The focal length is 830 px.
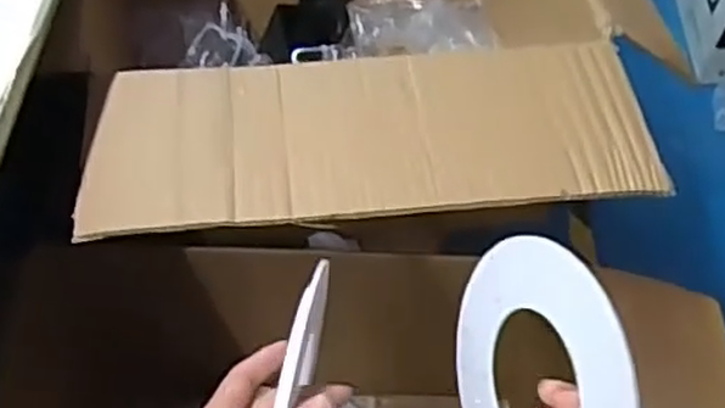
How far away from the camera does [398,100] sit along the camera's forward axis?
0.763 metres

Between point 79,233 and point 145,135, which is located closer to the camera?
point 79,233

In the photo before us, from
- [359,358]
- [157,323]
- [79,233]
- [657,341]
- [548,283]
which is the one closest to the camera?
[548,283]

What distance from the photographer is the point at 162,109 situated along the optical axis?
0.739 metres

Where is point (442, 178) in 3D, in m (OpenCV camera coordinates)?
(0.066, -0.021, 0.694)

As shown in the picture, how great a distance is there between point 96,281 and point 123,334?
89mm

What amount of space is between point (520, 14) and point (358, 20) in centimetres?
22.8

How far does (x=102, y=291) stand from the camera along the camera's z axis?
3.663 feet

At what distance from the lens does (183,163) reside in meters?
0.722

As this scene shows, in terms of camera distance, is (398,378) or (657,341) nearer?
(657,341)

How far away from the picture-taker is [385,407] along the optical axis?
121.2 centimetres

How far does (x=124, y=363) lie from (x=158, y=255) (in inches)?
6.27

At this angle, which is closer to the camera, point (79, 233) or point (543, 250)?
point (543, 250)

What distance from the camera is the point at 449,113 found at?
2.440 ft

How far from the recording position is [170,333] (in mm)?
1185

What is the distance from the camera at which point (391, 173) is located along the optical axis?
0.701 m

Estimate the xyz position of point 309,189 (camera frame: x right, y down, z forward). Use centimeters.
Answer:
(-4.4, -1.2, 68.7)

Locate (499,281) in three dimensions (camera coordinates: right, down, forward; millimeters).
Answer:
(96, 55, 584)

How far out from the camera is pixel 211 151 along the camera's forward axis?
2.373 feet

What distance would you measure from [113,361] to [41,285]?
157mm

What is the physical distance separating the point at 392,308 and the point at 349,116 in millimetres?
333

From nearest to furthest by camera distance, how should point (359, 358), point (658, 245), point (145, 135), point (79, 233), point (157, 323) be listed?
point (79, 233)
point (145, 135)
point (359, 358)
point (157, 323)
point (658, 245)

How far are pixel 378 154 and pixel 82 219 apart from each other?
9.94 inches
